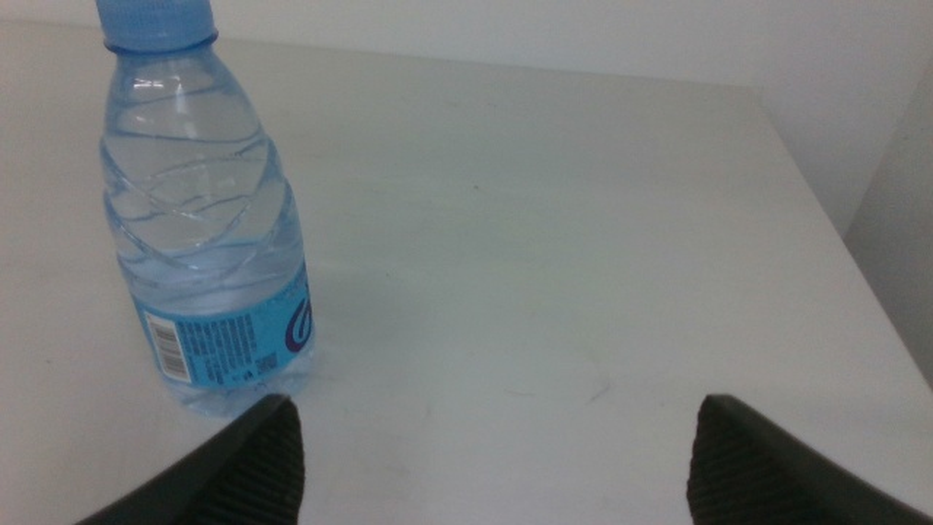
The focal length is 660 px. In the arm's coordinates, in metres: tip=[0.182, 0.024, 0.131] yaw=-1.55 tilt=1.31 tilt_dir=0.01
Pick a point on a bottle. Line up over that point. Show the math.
Bottle: at (204, 219)
Spot straight below the gripper: below the image
Error right in the image ≈ -0.093 m
Error up in the image ≈ 0.109 m
Image right, in the arm's axes = (cos(yaw), sin(yaw)) = (cos(-1.55), sin(-1.55)) = (0.021, -1.000)
Image up, in the arm's axes = (-sin(yaw), cos(yaw)) = (1.000, 0.021)
Move = error right · image right + error up · image up = -0.093 · (0.021, -1.000) + 0.109 · (1.000, 0.021) = (0.107, 0.095) m
New position = tip + move = (0.182, 0.024) + (0.107, 0.095) = (0.289, 0.119) m
Distance to move = √(0.107² + 0.095²) = 0.143 m
Lined up already (within 0.02 m)? 0.143 ≥ 0.02, so no
